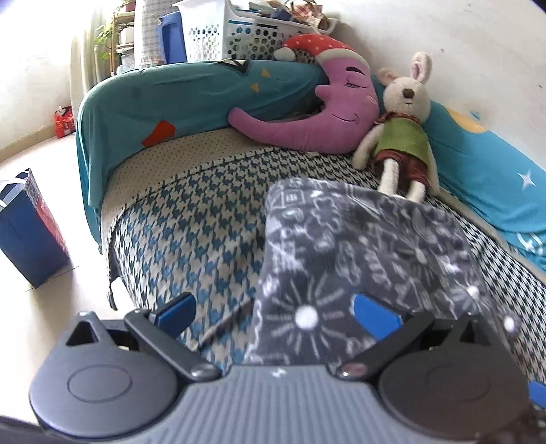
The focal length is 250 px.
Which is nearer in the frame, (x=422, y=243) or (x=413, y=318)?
(x=413, y=318)

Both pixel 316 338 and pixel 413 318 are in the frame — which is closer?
pixel 413 318

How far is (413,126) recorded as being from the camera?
0.398m

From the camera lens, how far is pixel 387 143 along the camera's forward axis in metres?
0.400

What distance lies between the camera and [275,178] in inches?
14.84

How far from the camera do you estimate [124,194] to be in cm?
31.7

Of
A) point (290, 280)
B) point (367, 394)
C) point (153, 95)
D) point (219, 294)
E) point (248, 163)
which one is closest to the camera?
point (367, 394)

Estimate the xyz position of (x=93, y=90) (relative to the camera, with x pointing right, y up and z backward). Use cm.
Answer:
(-27.2, 21.1, -25.3)

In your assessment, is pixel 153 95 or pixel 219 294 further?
pixel 153 95

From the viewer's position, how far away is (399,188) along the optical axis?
0.384 meters

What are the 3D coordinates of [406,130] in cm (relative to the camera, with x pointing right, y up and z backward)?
(23.6, 18.9, -39.5)

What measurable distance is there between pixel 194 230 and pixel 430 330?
260mm

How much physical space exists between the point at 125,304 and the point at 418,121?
32.59 inches

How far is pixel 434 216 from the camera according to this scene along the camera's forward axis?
254 mm

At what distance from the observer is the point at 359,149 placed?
0.438m

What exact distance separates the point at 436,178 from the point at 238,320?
1.410 ft

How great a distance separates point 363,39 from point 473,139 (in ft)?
1.355

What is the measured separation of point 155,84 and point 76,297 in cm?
64.8

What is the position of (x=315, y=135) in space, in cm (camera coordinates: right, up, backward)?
(7.0, 18.3, -44.4)

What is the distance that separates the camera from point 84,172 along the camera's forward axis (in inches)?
13.13

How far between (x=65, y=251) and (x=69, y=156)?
41.16 inches

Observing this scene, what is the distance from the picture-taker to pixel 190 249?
264mm

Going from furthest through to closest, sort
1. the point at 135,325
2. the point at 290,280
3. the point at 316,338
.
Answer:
the point at 290,280 → the point at 316,338 → the point at 135,325
